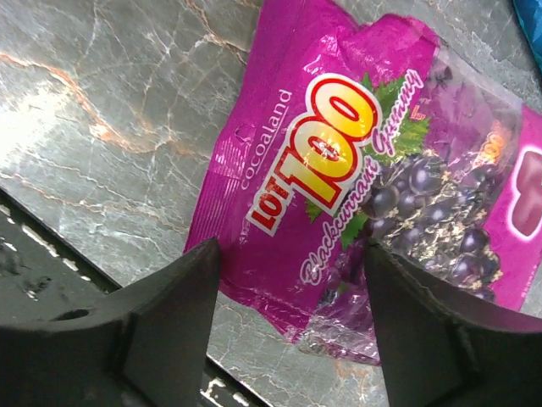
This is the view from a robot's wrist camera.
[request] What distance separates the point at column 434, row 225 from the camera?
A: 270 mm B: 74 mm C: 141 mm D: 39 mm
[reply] C
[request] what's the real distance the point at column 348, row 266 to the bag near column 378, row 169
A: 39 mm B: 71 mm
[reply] A
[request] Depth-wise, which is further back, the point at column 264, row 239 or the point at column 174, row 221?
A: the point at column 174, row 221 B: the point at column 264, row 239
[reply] A
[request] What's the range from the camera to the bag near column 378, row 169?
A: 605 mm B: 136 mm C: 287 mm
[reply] B
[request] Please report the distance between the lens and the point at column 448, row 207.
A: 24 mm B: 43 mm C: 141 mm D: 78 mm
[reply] C
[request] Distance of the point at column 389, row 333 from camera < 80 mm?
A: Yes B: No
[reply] B
